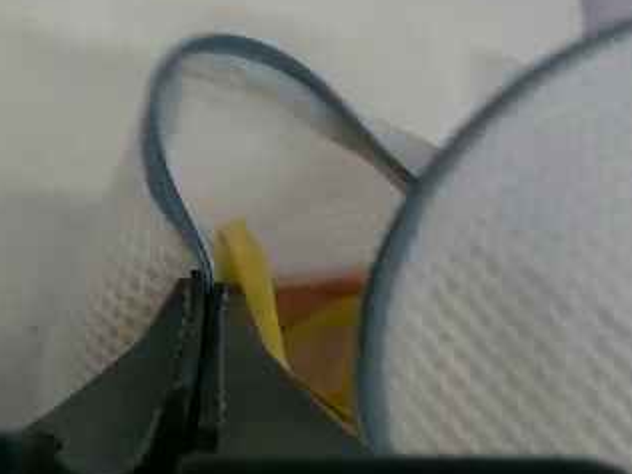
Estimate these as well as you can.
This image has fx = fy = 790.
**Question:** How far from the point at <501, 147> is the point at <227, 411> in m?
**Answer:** 0.094

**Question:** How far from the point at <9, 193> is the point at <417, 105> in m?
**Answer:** 0.282

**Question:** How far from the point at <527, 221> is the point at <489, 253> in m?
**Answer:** 0.010

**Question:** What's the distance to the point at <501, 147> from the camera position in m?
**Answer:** 0.158

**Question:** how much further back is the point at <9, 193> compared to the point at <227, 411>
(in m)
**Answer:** 0.172

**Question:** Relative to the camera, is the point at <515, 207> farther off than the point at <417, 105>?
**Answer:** no

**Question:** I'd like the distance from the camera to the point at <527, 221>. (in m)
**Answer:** 0.155

